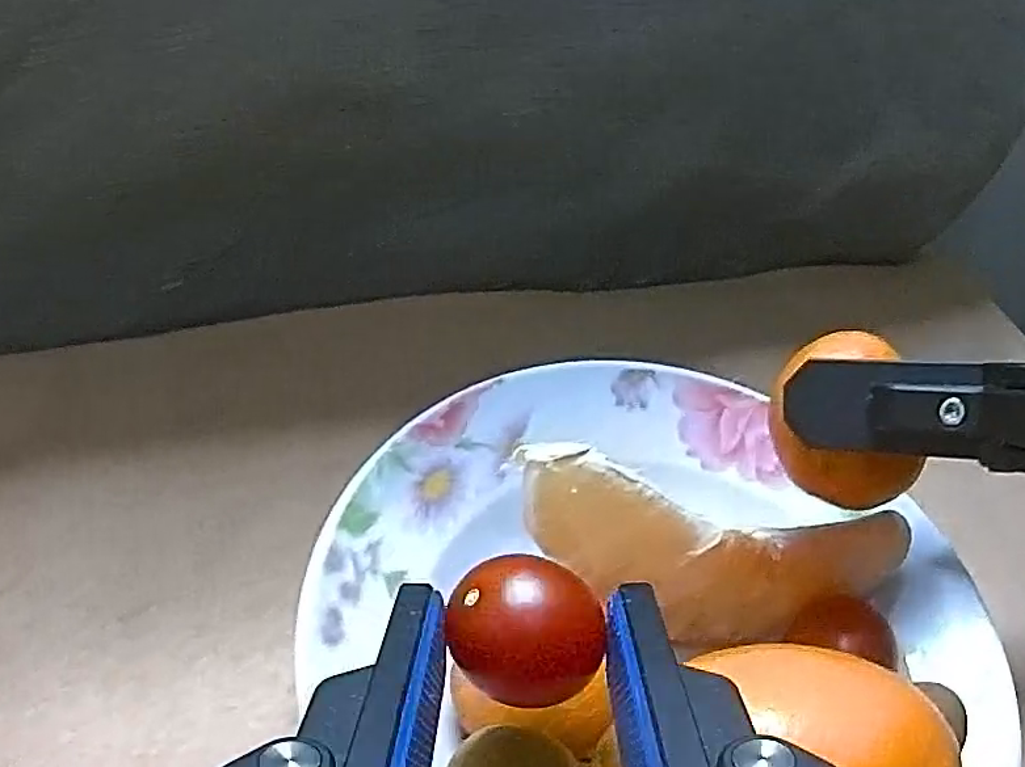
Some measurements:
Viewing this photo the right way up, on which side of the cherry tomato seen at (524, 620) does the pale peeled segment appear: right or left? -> Right
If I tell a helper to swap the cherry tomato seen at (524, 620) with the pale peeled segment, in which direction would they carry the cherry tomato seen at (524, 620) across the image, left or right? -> Right
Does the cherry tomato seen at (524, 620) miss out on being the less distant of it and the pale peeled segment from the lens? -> No
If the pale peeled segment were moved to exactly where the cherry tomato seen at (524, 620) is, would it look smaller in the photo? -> No
